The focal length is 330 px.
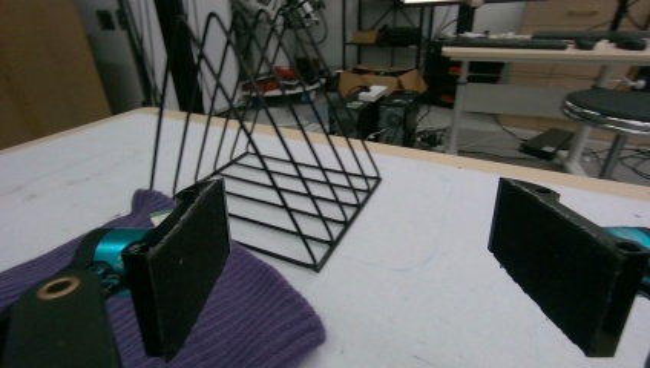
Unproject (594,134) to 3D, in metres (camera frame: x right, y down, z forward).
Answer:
(1.621, -0.296, 1.993)

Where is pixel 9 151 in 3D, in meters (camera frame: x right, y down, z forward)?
(-0.514, -0.052, 0.539)

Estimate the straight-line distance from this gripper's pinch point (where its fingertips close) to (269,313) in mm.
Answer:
114

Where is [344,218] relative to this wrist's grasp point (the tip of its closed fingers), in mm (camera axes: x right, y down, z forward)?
(8, 26, 191)

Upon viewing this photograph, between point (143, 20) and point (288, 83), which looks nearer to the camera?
point (143, 20)

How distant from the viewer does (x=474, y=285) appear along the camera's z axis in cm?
23.9

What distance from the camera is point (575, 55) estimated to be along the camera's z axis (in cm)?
109.7

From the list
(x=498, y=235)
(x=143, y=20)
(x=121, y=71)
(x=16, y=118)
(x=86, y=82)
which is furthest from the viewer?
(x=121, y=71)

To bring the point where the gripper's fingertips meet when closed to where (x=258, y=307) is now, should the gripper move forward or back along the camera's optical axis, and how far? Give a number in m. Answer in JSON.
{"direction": "forward", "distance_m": 0.089}

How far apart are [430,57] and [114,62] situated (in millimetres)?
2198

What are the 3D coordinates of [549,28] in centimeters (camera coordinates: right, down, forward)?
(130.3, -90.1, 192.1)

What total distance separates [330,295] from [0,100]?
73.50 inches

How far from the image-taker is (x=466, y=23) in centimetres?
153.5

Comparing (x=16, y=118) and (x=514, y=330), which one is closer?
(x=514, y=330)

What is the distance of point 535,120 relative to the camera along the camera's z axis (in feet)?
7.11

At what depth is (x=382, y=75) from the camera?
101.67 inches

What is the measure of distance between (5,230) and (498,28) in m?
3.07

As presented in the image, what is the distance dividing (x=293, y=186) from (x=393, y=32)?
106.69 inches

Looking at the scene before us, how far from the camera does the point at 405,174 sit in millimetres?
390

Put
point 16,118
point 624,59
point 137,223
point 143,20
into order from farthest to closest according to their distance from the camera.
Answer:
point 16,118, point 143,20, point 624,59, point 137,223

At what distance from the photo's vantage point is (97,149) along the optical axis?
488 mm

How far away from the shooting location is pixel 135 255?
60 millimetres

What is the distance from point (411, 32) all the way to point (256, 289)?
9.382ft

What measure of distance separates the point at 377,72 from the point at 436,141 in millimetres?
939

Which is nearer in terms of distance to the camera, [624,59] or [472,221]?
[472,221]

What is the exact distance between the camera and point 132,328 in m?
0.19

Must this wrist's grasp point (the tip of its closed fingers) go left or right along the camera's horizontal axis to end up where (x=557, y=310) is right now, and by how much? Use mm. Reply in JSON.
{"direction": "right", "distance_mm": 45}
